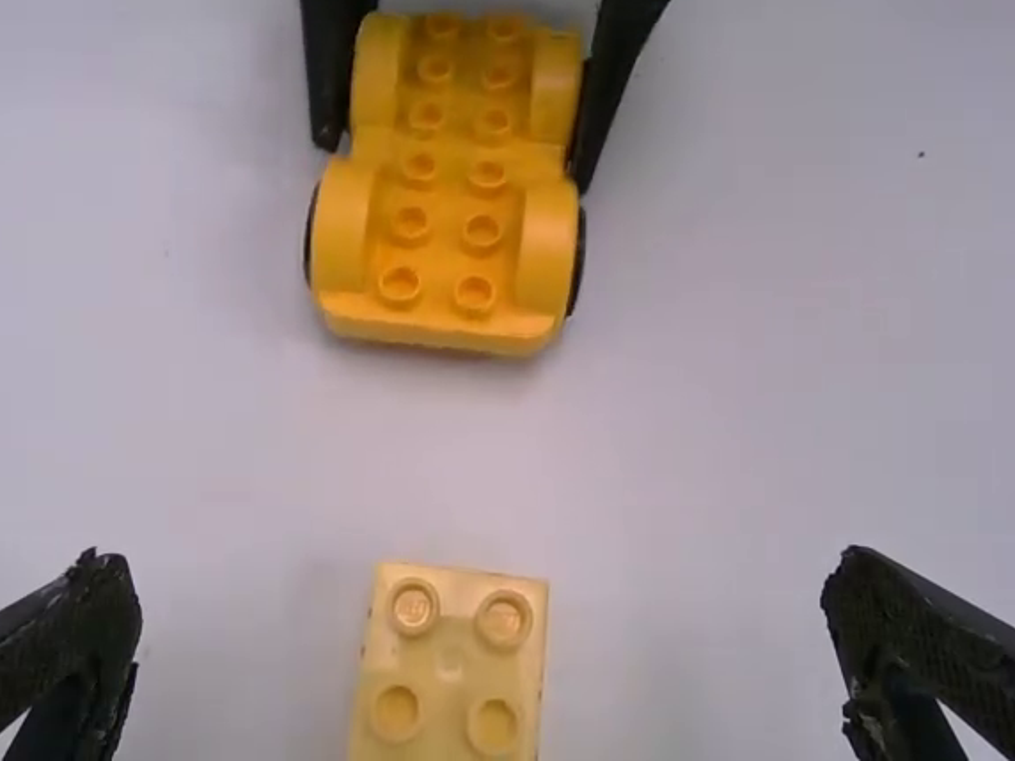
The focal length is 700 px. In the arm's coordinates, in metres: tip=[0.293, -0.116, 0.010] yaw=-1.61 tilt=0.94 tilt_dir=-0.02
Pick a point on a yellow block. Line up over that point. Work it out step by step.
Yellow block: at (449, 689)
Spot straight below the gripper: (474, 616)
Offset right in the picture ≈ -0.004 m
Offset up in the picture ≈ -0.012 m
Picture right, in the arm's axes = (cos(yaw), sin(yaw)) = (cos(-1.61), sin(-1.61)) = (-0.039, -0.999)
Picture up, in the arm's axes = (-sin(yaw), cos(yaw)) = (0.999, -0.039)
Move = offset right · picture right + offset up · picture up = -0.004 · (-0.039, -0.999) + (-0.012) · (0.999, -0.039) = (-0.012, 0.004) m
Goal = tip + move = (0.293, -0.116) + (-0.012, 0.004) = (0.281, -0.112) m
Distance to move = √((-0.012)² + 0.004²) = 0.013 m
Lined up before moving (within 0.02 m)? 0.013 < 0.02, so yes
